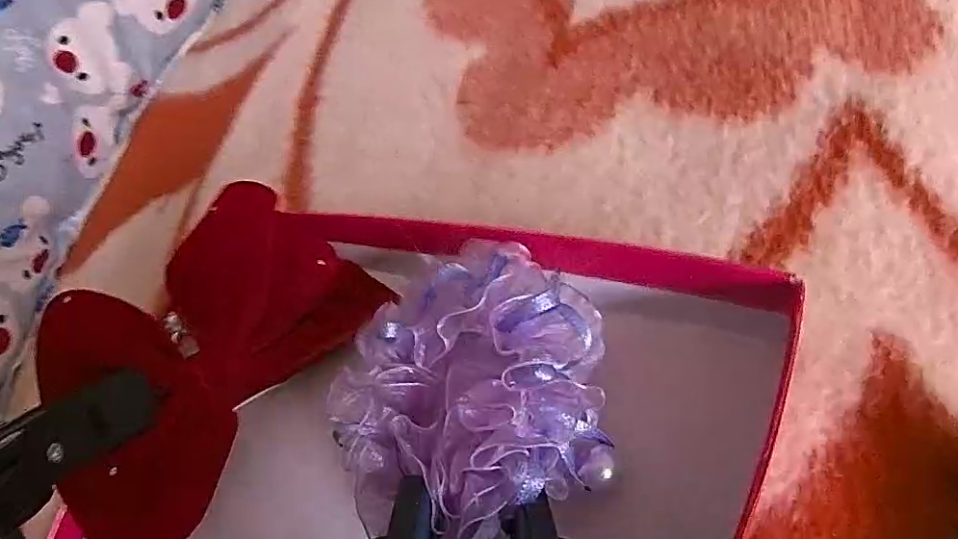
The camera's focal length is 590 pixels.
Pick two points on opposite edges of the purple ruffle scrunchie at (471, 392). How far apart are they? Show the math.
True span ≈ 7.2 cm
Edges: (358, 512), (593, 305)
Span in pixels = sqrt((593 - 358)^2 + (512 - 305)^2) = 313 px
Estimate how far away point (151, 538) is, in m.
0.160
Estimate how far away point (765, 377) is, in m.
0.121
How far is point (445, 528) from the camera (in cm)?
11.5
